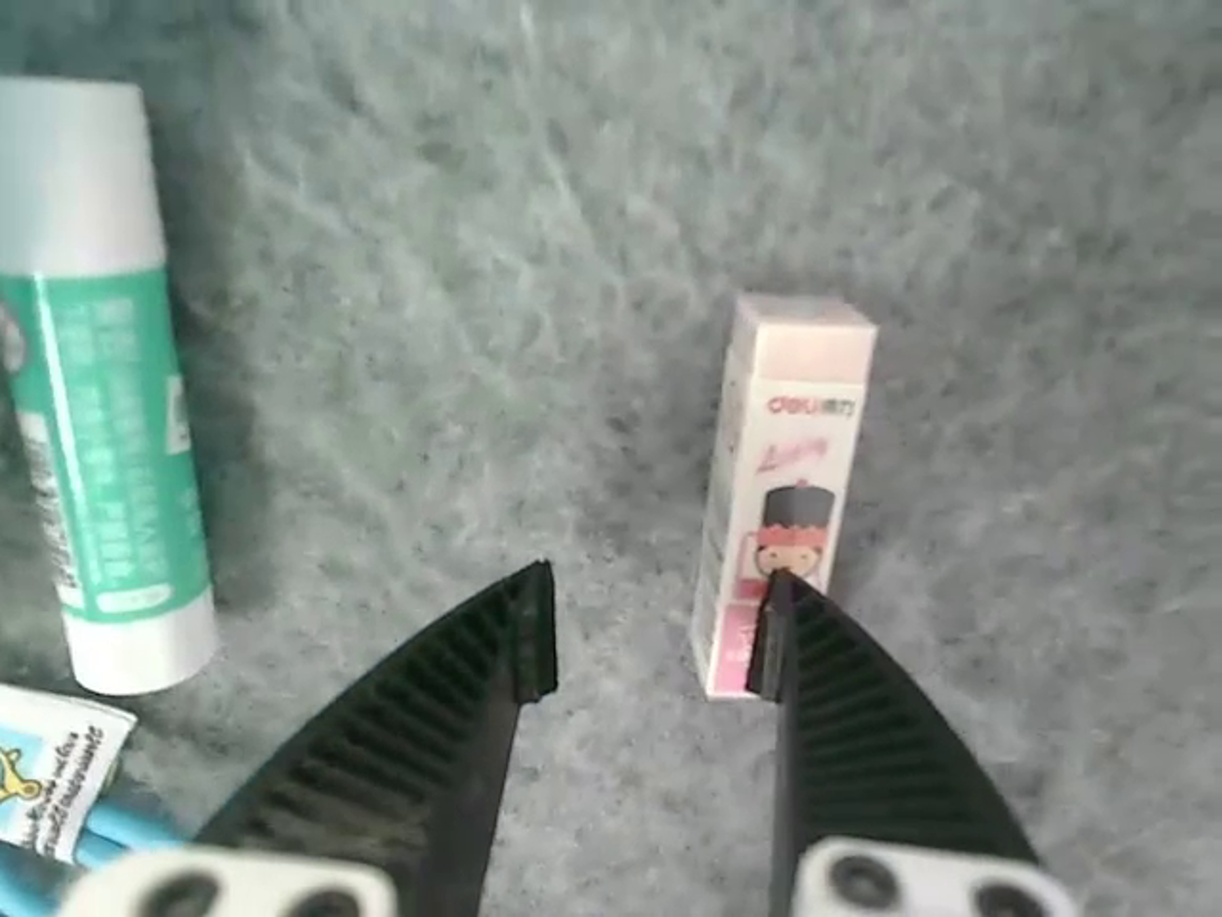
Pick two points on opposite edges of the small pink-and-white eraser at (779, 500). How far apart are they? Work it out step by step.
Real size ≈ 2.0 cm
Opposite edges: (708, 489), (842, 510)
Size in pixels = √((842 − 708)² + (510 − 489)²) = 136 px
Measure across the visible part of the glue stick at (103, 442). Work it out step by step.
Real size ≈ 8.3 cm
Opposite edges: (54, 79), (137, 694)
Size in pixels = √((137 − 54)² + (694 − 79)²) = 621 px
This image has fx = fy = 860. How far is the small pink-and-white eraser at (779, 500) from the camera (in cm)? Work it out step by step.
Distance from the camera = focal length × real size ÷ size in pixels = 860 × 2.0 ÷ 136 = 12.6 cm
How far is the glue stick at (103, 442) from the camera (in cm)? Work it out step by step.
Distance from the camera = focal length × real size ÷ size in pixels = 860 × 8.3 ÷ 621 = 11.5 cm
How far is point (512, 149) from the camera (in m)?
0.116
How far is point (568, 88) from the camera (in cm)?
11.3
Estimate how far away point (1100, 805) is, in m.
0.156
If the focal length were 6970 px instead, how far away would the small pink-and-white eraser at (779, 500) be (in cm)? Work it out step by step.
Distance from the camera = focal length × real size ÷ size in pixels = 6970 × 2.0 ÷ 136 = 102.5 cm
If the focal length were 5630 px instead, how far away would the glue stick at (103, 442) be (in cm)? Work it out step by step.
Distance from the camera = focal length × real size ÷ size in pixels = 5630 × 8.3 ÷ 621 = 75.2 cm
